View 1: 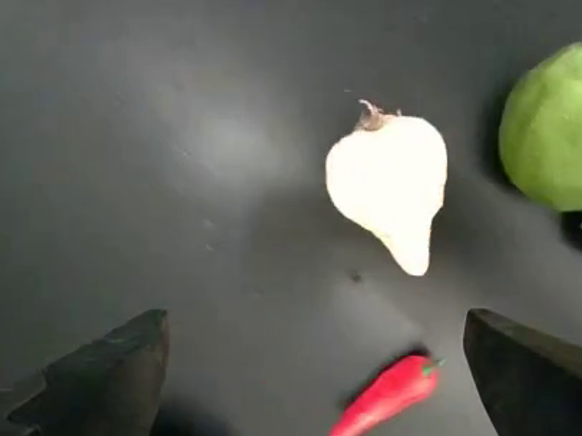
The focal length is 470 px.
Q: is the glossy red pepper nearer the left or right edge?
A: right
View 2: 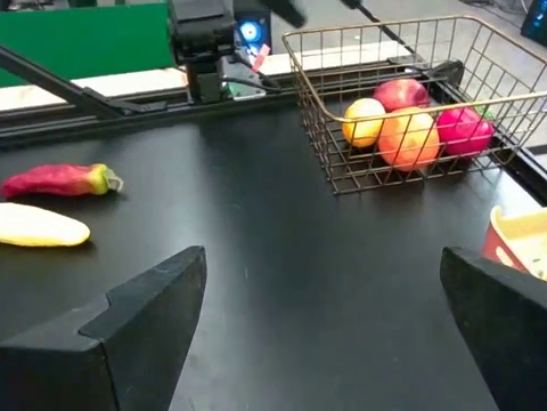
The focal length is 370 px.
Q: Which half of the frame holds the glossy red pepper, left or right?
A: left
